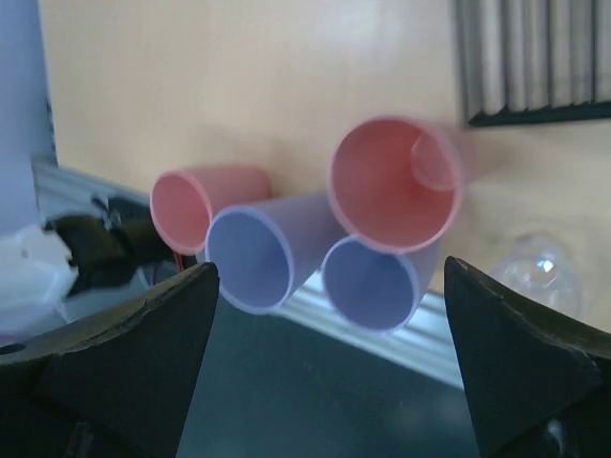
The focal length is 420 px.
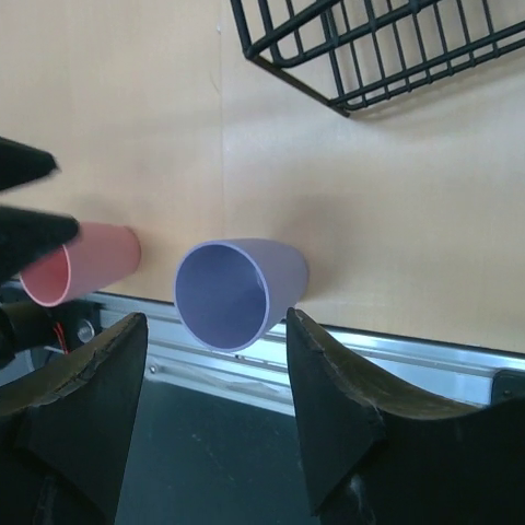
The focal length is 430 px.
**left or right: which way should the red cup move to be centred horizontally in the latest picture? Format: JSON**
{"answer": "right"}

